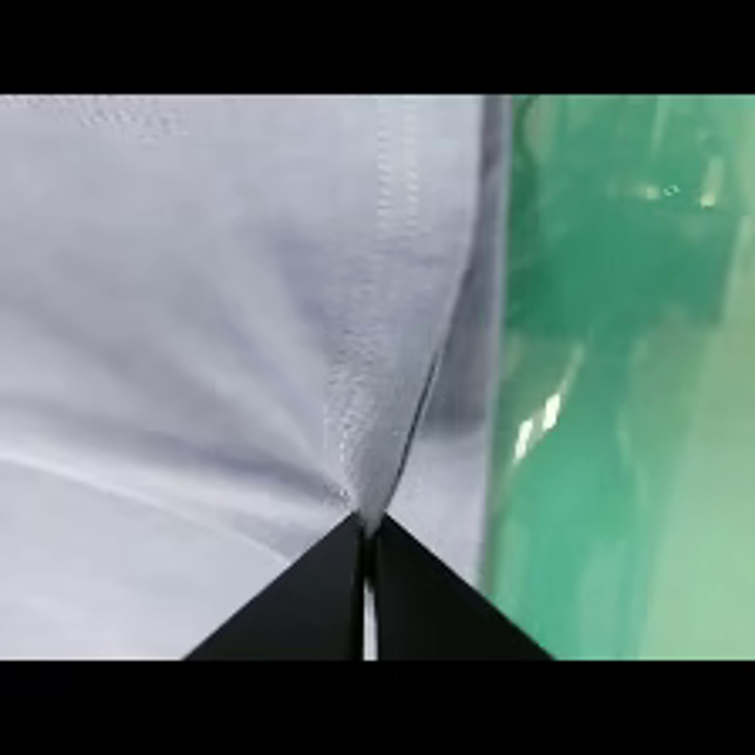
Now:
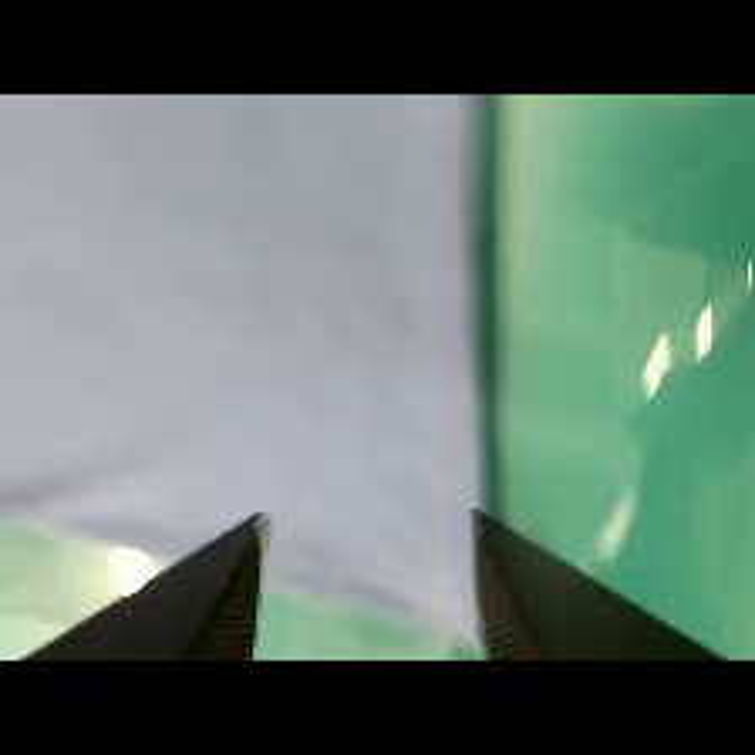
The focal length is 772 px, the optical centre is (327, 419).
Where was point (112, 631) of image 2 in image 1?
on the gripper
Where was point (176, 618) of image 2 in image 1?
on the gripper
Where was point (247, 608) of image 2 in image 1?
on the gripper
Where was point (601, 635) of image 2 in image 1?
on the gripper
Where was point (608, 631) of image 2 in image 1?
on the gripper
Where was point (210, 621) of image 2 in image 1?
on the gripper
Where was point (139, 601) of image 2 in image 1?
on the gripper
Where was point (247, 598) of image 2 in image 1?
on the gripper
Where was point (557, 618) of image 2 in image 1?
on the gripper
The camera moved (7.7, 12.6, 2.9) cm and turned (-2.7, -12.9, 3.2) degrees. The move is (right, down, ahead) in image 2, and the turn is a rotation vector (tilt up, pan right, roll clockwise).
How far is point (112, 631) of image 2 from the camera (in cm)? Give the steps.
In image 1: it moves with the camera, so can't triangulate
Depth ≈ 10.9 cm
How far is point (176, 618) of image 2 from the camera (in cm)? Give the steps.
In image 1: it moves with the camera, so can't triangulate
Depth ≈ 11.5 cm
